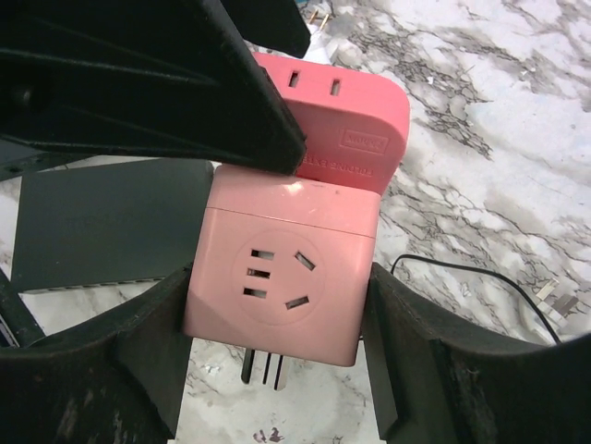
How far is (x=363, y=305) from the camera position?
12.0 cm

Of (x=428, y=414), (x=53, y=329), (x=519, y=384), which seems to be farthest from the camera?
(x=53, y=329)

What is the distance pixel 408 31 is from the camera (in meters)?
0.350

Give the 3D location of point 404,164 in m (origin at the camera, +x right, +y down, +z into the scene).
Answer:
(0.093, -0.053, 0.316)

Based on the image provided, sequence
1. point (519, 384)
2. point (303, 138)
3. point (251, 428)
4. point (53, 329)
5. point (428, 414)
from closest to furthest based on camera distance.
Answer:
point (519, 384) → point (428, 414) → point (303, 138) → point (251, 428) → point (53, 329)

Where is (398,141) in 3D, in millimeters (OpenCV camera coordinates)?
(30, -25, 109)

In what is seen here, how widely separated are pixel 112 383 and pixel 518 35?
16.76 inches

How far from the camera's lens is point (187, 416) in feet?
0.894

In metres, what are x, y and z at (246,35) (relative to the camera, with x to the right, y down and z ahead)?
(-0.024, -0.088, 0.168)

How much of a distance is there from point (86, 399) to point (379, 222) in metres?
0.264

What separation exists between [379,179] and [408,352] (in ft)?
0.190

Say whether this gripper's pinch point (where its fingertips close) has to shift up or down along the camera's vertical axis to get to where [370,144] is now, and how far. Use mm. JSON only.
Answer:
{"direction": "up", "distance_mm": 44}

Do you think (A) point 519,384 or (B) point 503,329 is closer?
(A) point 519,384

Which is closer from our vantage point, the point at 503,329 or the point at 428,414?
the point at 428,414

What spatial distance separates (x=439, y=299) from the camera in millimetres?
285

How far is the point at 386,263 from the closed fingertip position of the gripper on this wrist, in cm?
16.5

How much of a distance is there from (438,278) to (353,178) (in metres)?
0.200

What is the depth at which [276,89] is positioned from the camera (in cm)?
10.2

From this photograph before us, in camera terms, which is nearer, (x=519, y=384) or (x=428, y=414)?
(x=519, y=384)

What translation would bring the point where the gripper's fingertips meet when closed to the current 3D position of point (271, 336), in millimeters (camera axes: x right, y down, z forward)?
(-3, 16, -33)

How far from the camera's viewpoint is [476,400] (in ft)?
0.183

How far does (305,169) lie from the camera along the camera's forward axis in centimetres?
12.2

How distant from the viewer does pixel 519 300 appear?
28.1 cm

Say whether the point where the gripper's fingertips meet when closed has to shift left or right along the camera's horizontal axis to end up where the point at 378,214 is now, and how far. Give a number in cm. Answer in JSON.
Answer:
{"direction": "right", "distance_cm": 3.3}

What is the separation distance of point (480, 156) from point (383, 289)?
255mm

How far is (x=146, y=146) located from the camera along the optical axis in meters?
0.099
